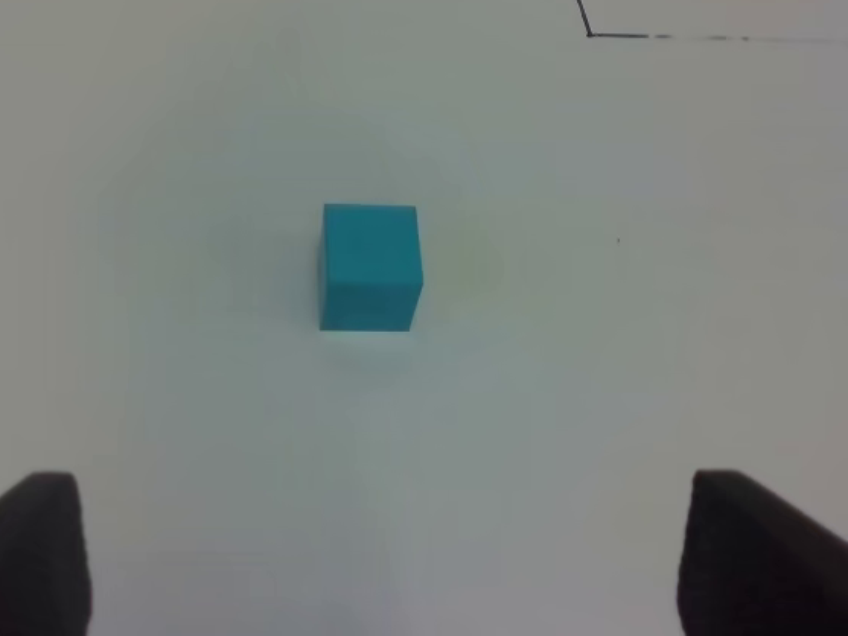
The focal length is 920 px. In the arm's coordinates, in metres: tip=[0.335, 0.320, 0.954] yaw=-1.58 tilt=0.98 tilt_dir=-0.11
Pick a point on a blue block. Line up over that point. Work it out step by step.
Blue block: pixel (369, 241)
Spot straight below the gripper: below the image
Offset right in the image ≈ 0.025 m
Offset up in the image ≈ 0.173 m
Image right, in the arm's axes = (cos(yaw), sin(yaw)) = (cos(-1.58), sin(-1.58)) = (-0.009, -1.000)
Image up, in the arm's axes = (-sin(yaw), cos(yaw)) = (1.000, -0.009)
Move = offset right · image right + offset up · image up = 0.025 · (-0.009, -1.000) + 0.173 · (1.000, -0.009) = (0.173, -0.027) m
Goal = tip + move = (0.335, 0.320) + (0.173, -0.027) = (0.508, 0.293) m
Distance to move = √(0.173² + (-0.027)²) = 0.175 m
Lined up before moving (within 0.02 m)? 0.175 ≥ 0.02, so no
